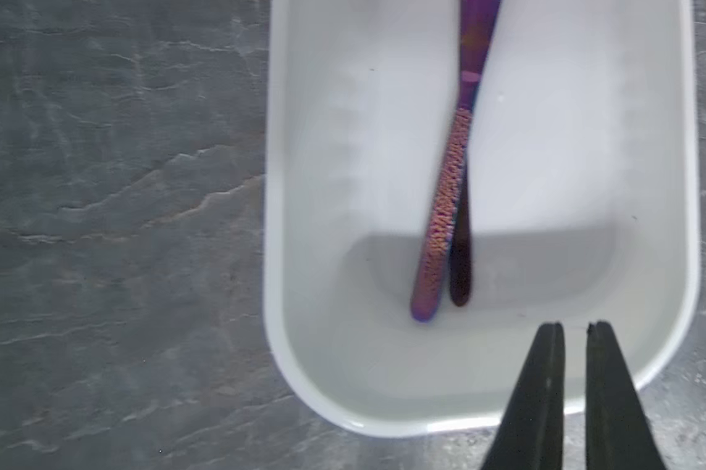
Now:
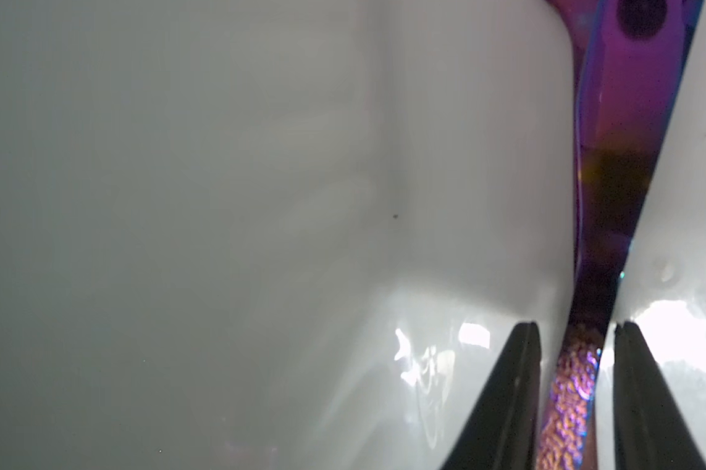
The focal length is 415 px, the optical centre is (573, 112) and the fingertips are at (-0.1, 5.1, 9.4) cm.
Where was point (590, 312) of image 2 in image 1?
[464, 103]
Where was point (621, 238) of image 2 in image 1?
[477, 75]
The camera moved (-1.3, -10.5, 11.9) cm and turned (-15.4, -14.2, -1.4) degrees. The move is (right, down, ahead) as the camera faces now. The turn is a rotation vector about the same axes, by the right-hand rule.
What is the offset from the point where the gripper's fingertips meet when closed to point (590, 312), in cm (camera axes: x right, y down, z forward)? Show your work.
Match in image 1: (464, 103)
Lens distortion: small
Corrected for the turn = (464, 103) rotated by (15.4, 14.2, 1.4) degrees = (569, -12)
Shift in y = -12 - 312 = -324 px
Pixels from centre = -12 - 112 = -124 px
Depth = (focal length * move down - pixels from centre * move ahead) / shift = (415 * (-10.5) - (-124) * 11.9) / (-324) = (-4357.5 - (-1475.6)) / (-324) = -2881.9 / (-324) = 8.9 cm
Right of the camera: about 0.4 cm
Down from the camera: about 4.0 cm
Offset = (right, down, depth) - fingertips = (0.4, 4.0, 8.9) - (-0.1, 5.1, 9.4) = (0.5, -1.1, -0.5) cm
Between the fingers? maybe
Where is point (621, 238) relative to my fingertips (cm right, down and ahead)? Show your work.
Match in image 1: (477, 75)
Lens distortion: small
Corrected for the turn = (477, 75) rotated by (15.4, 14.2, 1.4) degrees = (582, -42)
Shift in y = -42 - 238 = -280 px
Pixels from centre = -42 - 112 = -154 px
Depth = (focal length * move down - pixels from centre * move ahead) / shift = (415 * (-10.5) - (-154) * 11.9) / (-280) = (-4357.5 - (-1832.6)) / (-280) = -2524.9 / (-280) = 9.0 cm
Right of the camera: about 1.1 cm
Down from the camera: about 2.6 cm
Offset = (right, down, depth) - fingertips = (1.1, 2.6, 9.0) - (-0.1, 5.1, 9.4) = (1.2, -2.5, -0.4) cm
Between the fingers? no
